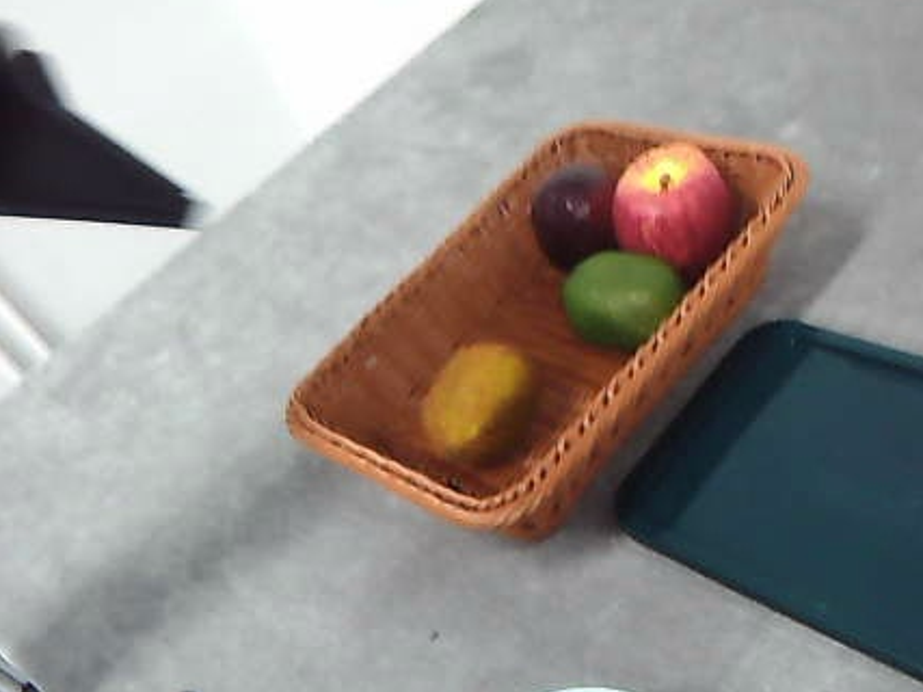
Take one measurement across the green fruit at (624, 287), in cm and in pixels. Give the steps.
Real size ≈ 5.7 cm
Opposite edges: (583, 335), (651, 257)
Size in the image = √((651 - 583)² + (335 - 257)²) = 103 px
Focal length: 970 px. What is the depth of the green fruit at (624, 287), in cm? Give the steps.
Distance from the camera = focal length · real size / size in the image = 970 · 5.7 / 103 = 53.7 cm
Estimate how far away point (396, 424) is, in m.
0.591
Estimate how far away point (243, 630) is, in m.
0.542
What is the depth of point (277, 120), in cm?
157.3
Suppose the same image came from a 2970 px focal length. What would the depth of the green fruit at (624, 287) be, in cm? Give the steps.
Distance from the camera = focal length · real size / size in the image = 2970 · 5.7 / 103 = 164.4 cm
